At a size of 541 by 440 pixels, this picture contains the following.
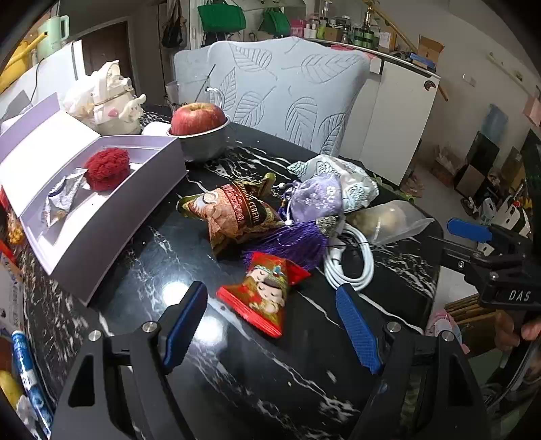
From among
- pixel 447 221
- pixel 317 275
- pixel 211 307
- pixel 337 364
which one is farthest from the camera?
pixel 447 221

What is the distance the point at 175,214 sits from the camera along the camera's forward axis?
8.62 inches

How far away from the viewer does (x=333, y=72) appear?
0.333 m

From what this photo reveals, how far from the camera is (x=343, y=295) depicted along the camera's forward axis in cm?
10.3

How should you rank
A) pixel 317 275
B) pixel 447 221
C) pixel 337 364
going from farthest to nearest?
1. pixel 447 221
2. pixel 317 275
3. pixel 337 364

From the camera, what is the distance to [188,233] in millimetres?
203

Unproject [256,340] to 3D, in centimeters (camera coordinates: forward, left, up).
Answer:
(14.0, 1.0, -8.4)

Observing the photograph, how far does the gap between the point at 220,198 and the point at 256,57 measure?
491 millimetres

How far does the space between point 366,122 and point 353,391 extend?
5.162 feet

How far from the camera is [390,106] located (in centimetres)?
105.8

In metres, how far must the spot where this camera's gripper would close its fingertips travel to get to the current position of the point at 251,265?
0.033

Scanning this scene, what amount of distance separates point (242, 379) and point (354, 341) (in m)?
0.089

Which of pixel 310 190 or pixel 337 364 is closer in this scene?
pixel 337 364

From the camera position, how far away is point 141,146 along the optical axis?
0.256 metres

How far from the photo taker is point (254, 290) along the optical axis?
0.421ft

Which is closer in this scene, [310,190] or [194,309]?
[194,309]

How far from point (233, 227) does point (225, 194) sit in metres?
0.029

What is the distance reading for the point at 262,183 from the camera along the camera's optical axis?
194 millimetres

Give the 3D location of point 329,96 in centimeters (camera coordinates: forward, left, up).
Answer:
(36.4, -12.7, 28.1)

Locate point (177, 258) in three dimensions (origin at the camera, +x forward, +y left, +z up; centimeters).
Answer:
(18.3, 8.8, -2.8)

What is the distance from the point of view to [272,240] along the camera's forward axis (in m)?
0.180

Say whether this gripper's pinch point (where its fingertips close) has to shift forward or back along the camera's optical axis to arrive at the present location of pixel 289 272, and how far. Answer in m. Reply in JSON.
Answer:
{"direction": "forward", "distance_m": 0.024}

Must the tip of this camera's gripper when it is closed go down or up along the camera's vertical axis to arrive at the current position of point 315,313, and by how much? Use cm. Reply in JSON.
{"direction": "down", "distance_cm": 3.3}

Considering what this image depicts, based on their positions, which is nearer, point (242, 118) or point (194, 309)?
point (194, 309)

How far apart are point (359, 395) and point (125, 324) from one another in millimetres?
201

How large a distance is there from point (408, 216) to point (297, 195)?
0.373 feet

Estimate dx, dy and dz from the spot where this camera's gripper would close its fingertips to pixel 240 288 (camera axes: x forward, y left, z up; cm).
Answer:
(0.2, 1.9, -0.5)
